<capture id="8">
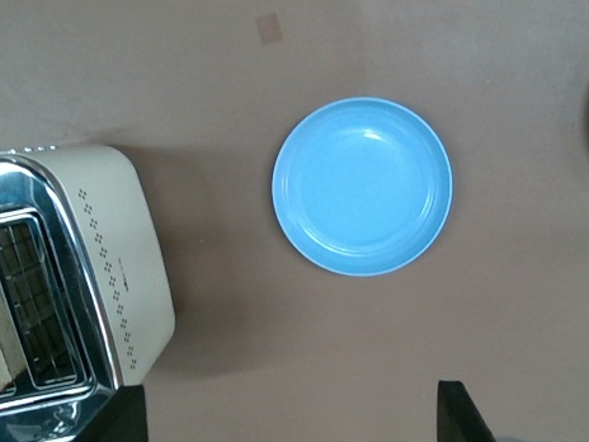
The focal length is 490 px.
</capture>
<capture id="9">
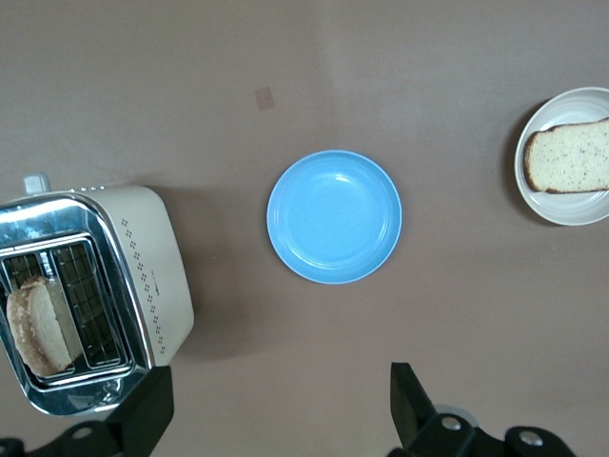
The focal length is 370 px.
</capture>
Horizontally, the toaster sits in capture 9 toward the left.
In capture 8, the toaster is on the left.
